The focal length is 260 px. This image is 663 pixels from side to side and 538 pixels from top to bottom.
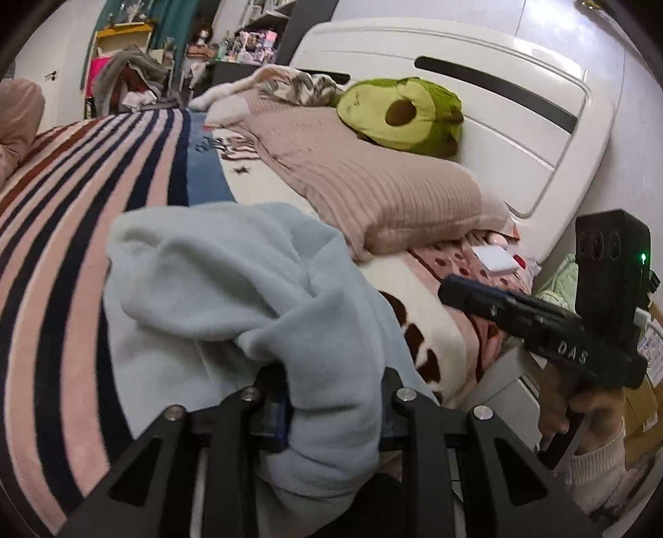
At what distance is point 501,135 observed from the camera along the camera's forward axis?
47.8 centimetres

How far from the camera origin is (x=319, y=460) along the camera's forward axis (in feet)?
0.21

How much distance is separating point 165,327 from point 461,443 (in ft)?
0.40

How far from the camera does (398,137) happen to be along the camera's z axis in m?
0.53

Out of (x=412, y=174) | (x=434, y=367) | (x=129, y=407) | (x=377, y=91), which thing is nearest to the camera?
(x=129, y=407)

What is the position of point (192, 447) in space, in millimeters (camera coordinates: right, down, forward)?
(-45, 57, 59)

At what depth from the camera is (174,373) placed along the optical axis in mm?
97

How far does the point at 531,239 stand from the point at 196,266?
633mm

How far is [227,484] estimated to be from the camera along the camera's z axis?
0.04 meters

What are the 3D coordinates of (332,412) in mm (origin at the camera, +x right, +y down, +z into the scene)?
(0, 44, 71)

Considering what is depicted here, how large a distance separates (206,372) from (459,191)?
0.41m

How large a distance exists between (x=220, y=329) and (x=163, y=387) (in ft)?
0.15

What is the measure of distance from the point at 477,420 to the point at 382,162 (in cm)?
36.0

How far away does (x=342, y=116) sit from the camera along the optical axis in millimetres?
630

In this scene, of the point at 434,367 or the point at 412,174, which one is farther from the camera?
the point at 412,174

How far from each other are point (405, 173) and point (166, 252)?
319mm

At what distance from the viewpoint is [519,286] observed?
365 mm

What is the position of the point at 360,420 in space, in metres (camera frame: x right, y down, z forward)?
(0.009, 0.045, 0.068)

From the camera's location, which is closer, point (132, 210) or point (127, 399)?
point (127, 399)

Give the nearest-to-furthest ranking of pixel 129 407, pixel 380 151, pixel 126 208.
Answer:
1. pixel 129 407
2. pixel 126 208
3. pixel 380 151

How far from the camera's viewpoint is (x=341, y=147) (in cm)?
46.0

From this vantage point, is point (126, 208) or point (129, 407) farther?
point (126, 208)

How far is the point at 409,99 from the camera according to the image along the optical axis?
1.638 feet
